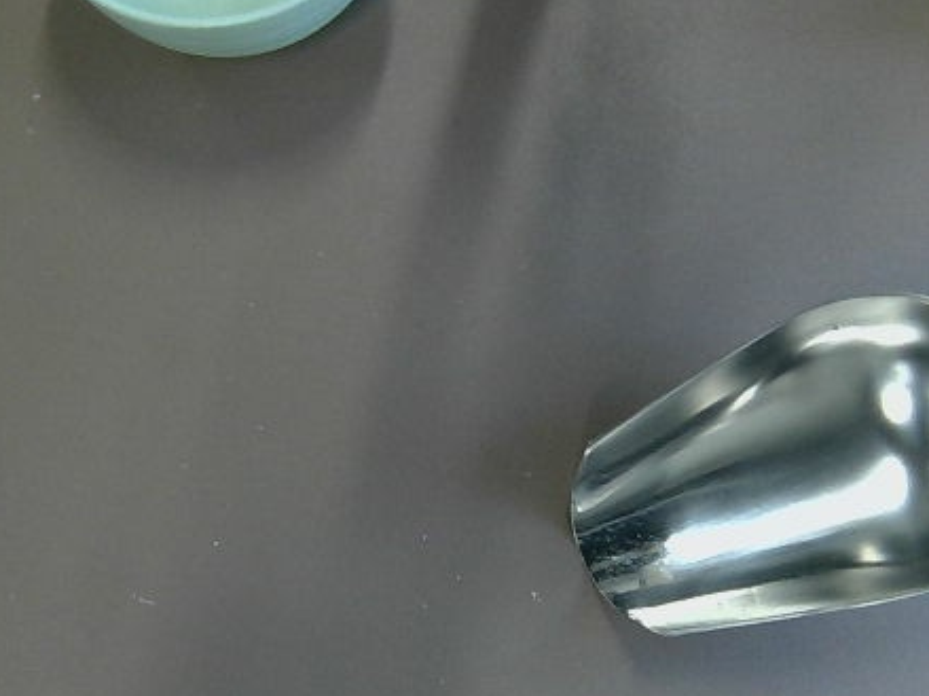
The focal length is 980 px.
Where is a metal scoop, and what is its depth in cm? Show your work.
Position in the image: (853, 460)
Edges: (827, 305), (877, 601)
Span in pixels = √((877 − 827)² + (601 − 305)²) = 300 px
Physical span ≈ 10.0 cm
Distance = focal length × physical span ÷ span in pixels = 980 × 10.0 ÷ 300 = 32.7 cm
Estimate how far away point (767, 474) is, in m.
0.326
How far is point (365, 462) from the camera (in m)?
0.354
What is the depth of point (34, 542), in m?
0.354
